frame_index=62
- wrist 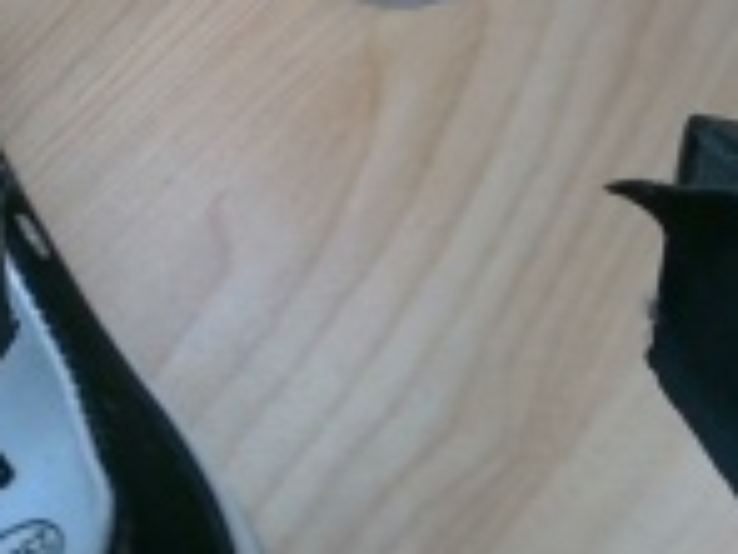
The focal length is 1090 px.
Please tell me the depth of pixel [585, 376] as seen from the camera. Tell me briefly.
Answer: Estimated at 19.9 centimetres.
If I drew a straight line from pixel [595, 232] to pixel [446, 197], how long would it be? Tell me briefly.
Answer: About 2.9 centimetres.
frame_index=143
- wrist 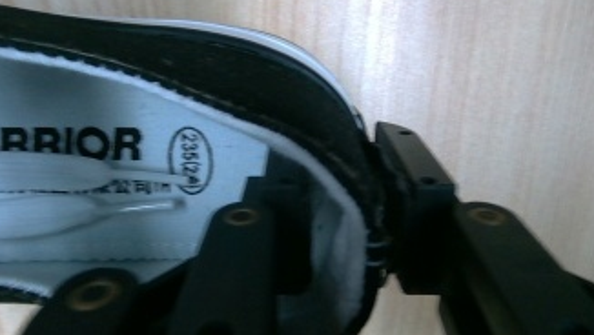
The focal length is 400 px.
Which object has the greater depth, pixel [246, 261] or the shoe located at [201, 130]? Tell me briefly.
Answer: the shoe located at [201, 130]
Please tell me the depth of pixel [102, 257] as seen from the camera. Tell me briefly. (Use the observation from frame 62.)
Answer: Roughly 21.6 centimetres.
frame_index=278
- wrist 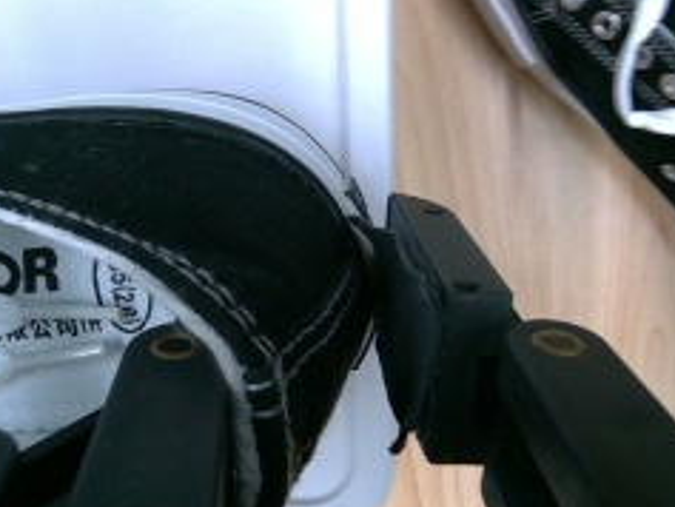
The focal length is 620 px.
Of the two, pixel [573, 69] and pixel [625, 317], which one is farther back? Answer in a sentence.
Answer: Pixel [625, 317] is more distant.
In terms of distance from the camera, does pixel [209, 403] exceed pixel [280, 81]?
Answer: nope
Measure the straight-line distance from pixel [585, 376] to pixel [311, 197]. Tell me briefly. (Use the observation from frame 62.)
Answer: Close to 6.4 centimetres.
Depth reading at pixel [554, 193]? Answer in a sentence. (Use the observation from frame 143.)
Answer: The camera is 14.3 centimetres from pixel [554, 193].
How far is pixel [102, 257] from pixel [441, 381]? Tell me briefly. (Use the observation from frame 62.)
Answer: Around 7.3 centimetres.
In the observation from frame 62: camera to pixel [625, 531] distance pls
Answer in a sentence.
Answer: It's 18.7 centimetres away.
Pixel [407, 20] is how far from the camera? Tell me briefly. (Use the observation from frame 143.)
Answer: About 11.8 centimetres.
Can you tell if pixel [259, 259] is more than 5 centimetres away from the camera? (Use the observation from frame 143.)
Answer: yep
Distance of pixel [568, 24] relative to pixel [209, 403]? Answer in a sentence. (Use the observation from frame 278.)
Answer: It comes to 22.2 centimetres.
